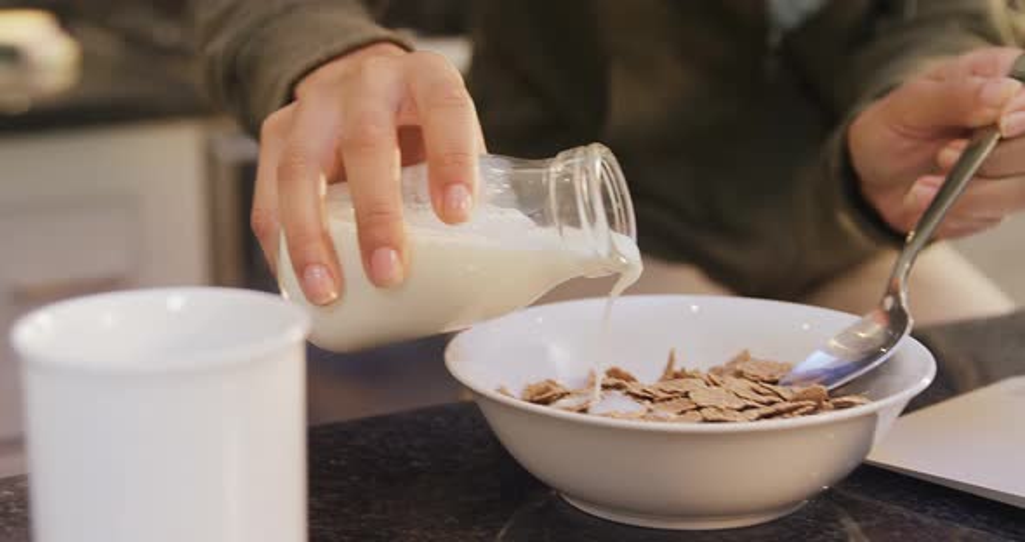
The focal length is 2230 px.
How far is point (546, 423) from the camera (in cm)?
73.7
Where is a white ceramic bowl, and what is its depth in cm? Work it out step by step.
Pixel: (676, 449)
Edge pixels: (450, 369), (888, 428)
Apparent size = √((888 − 450)² + (428 − 369)²) = 442 px
Actual size ≈ 14.8 cm
Distance = focal length × actual size / apparent size = 2230 × 14.8 / 442 = 74.7 cm
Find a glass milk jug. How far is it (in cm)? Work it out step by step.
Pixel: (480, 249)
Edge pixels: (306, 308), (629, 197)
Apparent size = √((629 − 306)² + (308 − 197)²) = 342 px
Actual size ≈ 11.8 cm
Distance = focal length × actual size / apparent size = 2230 × 11.8 / 342 = 76.9 cm
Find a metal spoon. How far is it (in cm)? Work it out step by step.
Pixel: (892, 306)
Edge pixels: (826, 386), (1020, 59)
Apparent size = √((1020 − 826)² + (386 − 59)²) = 380 px
Actual size ≈ 14.3 cm
Distance = focal length × actual size / apparent size = 2230 × 14.3 / 380 = 83.9 cm
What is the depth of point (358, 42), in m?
0.93
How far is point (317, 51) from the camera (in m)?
0.94
